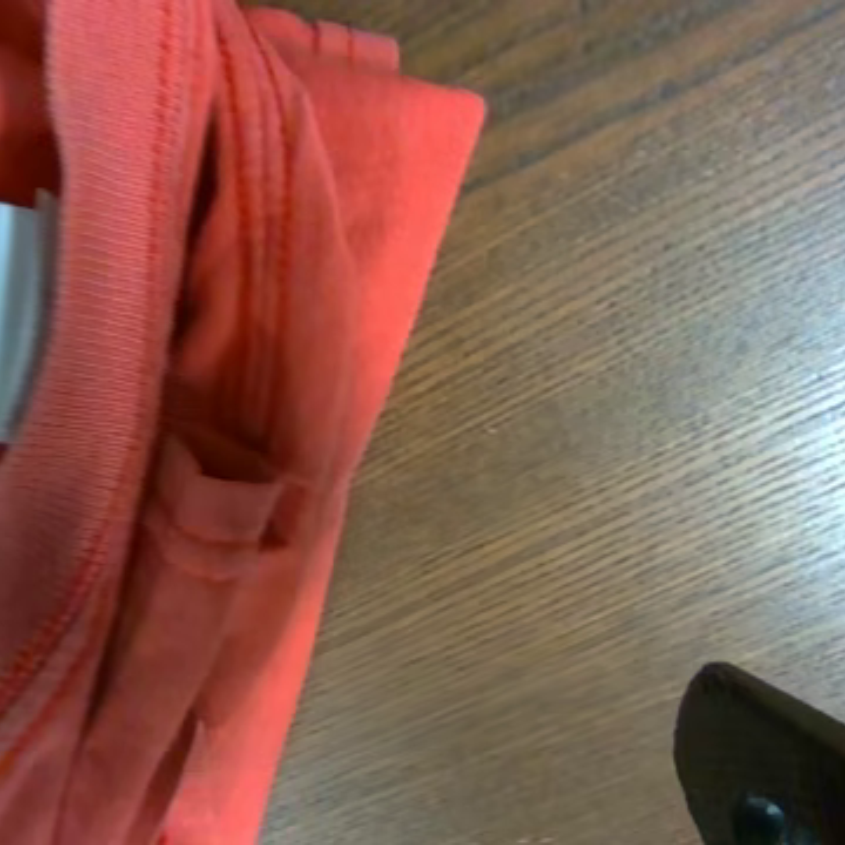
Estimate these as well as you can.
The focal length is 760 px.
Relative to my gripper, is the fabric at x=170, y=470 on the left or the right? Left for the fabric at x=170, y=470.
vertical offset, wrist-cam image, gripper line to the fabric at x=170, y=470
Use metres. 0.020 metres up in the wrist view.
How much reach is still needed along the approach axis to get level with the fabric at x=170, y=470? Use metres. Approx. 0.024 metres.
